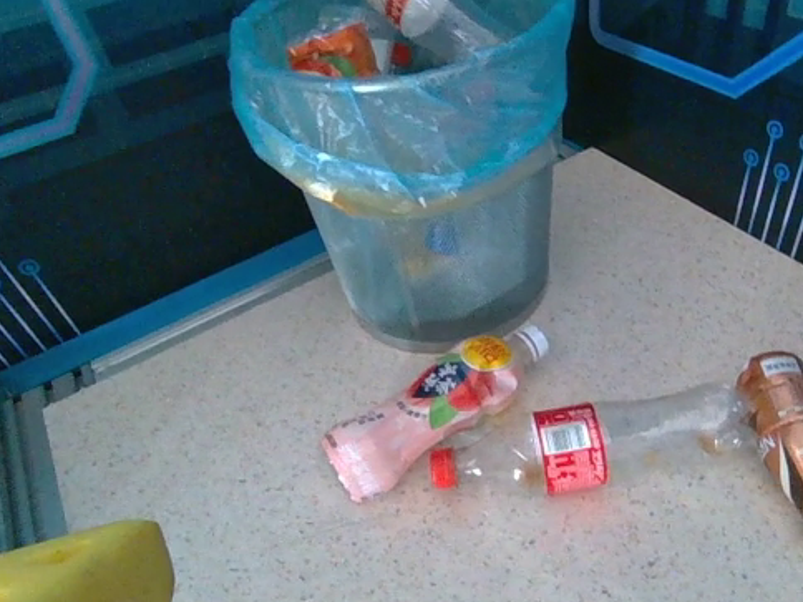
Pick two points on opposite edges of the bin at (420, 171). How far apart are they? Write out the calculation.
Actual size: about 23.1 cm
Edges: (248, 135), (553, 163)
Size in the image = sqrt((553 - 248)^2 + (163 - 135)^2) = 306 px
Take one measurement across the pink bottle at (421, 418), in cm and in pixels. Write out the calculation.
Actual size: about 20.6 cm
Edges: (337, 474), (545, 337)
Size in the image = sqrt((545 - 337)^2 + (474 - 337)^2) = 249 px
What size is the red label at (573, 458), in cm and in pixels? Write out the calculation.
Actual size: about 6.0 cm
Edges: (564, 408), (579, 490)
Size in the image = sqrt((579 - 564)^2 + (490 - 408)^2) = 83 px
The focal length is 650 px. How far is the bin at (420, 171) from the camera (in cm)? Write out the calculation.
Distance = focal length * actual size / size in the image = 650 * 23.1 / 306 = 49.1 cm
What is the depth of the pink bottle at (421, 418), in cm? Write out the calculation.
Distance = focal length * actual size / size in the image = 650 * 20.6 / 249 = 53.8 cm
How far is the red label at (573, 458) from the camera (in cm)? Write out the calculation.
Distance = focal length * actual size / size in the image = 650 * 6.0 / 83 = 47.0 cm
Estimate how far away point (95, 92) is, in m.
0.599
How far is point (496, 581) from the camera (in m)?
0.459
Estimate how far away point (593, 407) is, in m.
0.487
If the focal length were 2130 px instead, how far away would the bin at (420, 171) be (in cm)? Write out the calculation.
Distance = focal length * actual size / size in the image = 2130 * 23.1 / 306 = 160.8 cm
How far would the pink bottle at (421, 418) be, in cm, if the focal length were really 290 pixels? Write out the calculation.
Distance = focal length * actual size / size in the image = 290 * 20.6 / 249 = 24.0 cm
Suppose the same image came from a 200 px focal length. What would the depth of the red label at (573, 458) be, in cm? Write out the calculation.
Distance = focal length * actual size / size in the image = 200 * 6.0 / 83 = 14.5 cm
